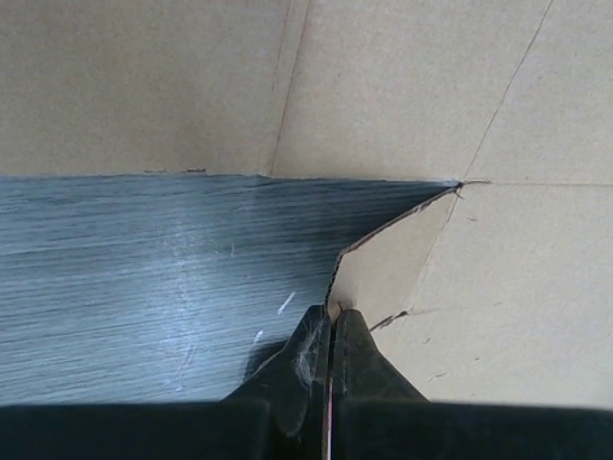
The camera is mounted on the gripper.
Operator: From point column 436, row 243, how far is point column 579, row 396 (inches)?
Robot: about 8.6 inches
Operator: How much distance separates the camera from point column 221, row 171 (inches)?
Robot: about 4.8 inches
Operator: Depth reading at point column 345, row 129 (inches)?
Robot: about 4.9 inches
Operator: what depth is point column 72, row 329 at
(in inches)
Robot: about 5.7 inches
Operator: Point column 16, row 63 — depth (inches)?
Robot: about 3.7 inches
